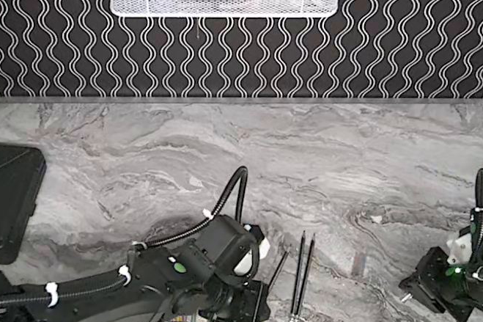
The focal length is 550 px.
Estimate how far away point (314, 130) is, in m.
1.183
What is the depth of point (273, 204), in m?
1.058
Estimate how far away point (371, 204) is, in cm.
106.0
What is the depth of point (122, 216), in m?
1.043
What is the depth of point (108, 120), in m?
1.204
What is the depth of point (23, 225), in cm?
99.8
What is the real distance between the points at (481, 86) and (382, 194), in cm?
40.3
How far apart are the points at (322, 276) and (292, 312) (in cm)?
9.7
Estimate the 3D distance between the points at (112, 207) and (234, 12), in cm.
43.3
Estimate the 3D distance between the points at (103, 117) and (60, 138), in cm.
10.5
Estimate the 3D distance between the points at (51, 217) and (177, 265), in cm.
46.8
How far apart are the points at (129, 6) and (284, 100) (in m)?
0.494
